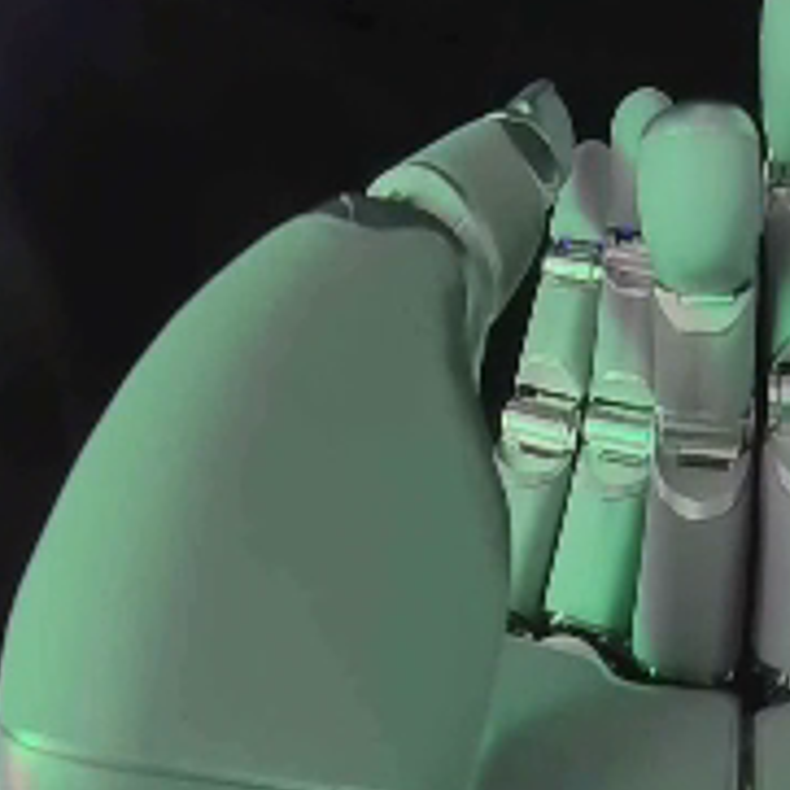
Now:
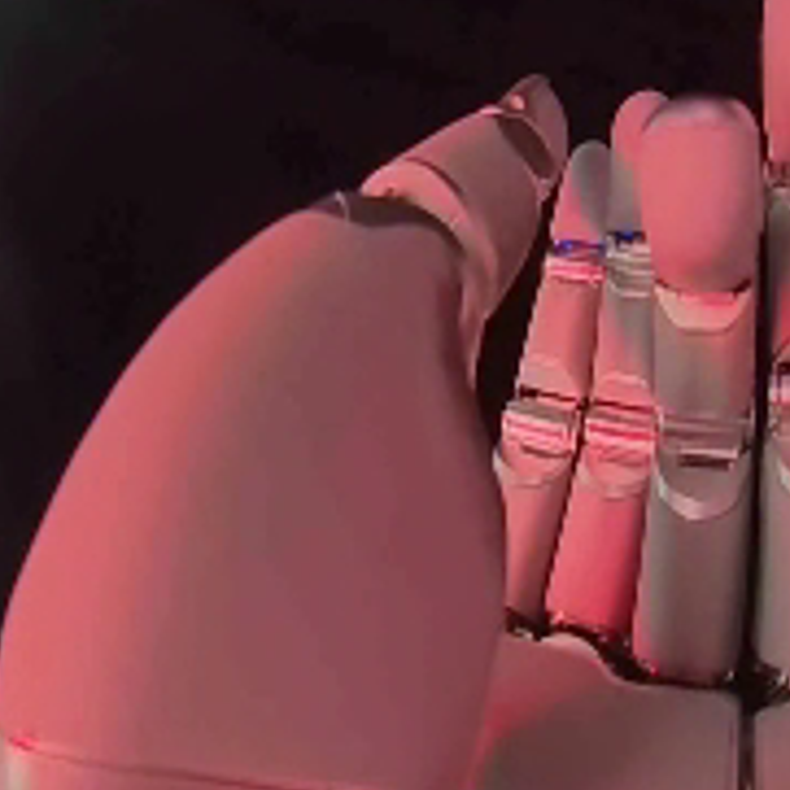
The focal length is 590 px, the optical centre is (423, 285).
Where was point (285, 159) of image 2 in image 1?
[291, 120]
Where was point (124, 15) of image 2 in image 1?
out of view
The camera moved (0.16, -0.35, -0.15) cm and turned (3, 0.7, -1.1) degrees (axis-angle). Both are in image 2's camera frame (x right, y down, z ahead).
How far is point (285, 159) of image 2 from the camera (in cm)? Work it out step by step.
In image 1: (291, 120)
Lens distortion: too large to triangulate
Depth ≈ 75.0 cm
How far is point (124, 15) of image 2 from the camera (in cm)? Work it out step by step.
In image 1: out of view, so can't triangulate
Depth ≈ 92.6 cm
